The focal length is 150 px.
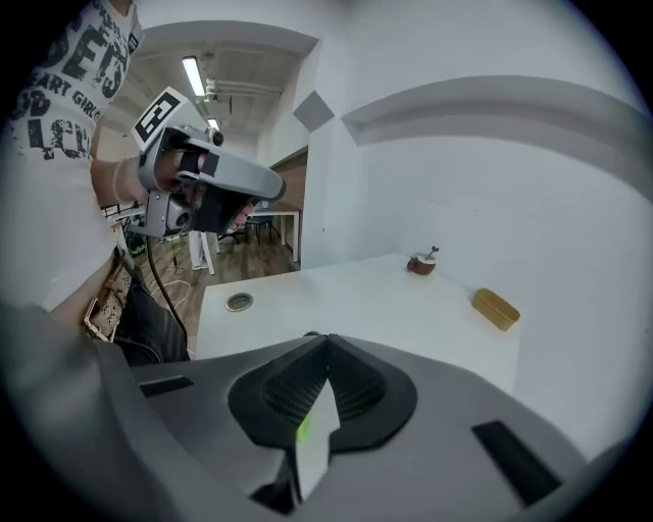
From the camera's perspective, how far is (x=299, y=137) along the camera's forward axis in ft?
4.780

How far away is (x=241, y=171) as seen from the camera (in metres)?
0.112

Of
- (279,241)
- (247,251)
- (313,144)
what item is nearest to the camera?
(313,144)

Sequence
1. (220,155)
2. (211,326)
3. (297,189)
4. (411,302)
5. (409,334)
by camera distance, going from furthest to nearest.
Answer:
(297,189), (411,302), (409,334), (211,326), (220,155)

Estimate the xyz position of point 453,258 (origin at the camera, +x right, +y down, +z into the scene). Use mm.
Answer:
(516, -7, 532)

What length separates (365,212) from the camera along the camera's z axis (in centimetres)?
95.3

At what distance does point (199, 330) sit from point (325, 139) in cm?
121.1

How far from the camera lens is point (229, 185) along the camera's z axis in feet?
0.372

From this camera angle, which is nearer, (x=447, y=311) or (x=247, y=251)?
(x=447, y=311)

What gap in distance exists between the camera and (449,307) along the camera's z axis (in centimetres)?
39.2

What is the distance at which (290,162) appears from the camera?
7.371ft

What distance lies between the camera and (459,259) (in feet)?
1.671

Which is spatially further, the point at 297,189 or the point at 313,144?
the point at 297,189

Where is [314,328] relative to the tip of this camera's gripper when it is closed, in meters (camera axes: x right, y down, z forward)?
(-0.021, 0.091, 0.199)

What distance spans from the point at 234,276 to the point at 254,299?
183.4cm

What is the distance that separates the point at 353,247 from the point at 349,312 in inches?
30.98

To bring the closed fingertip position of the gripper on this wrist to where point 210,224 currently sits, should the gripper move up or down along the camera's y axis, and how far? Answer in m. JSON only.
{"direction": "up", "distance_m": 0.096}

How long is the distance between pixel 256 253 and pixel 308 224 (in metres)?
1.670

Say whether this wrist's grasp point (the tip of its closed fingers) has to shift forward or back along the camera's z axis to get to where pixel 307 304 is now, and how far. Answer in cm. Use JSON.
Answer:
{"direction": "forward", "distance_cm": 26.4}

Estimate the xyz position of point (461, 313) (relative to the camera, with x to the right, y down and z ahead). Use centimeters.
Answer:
(40.4, 16.2, 36.5)

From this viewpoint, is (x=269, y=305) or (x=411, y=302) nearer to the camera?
(x=269, y=305)

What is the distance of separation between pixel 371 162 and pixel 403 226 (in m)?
0.456

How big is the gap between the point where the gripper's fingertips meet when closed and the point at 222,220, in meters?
0.161

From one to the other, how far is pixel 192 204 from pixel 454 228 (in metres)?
0.769

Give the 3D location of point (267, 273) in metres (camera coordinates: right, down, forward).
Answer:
(-0.824, 0.186, 2.012)

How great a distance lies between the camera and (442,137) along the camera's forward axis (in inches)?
17.98

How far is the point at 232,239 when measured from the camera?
3.058 meters
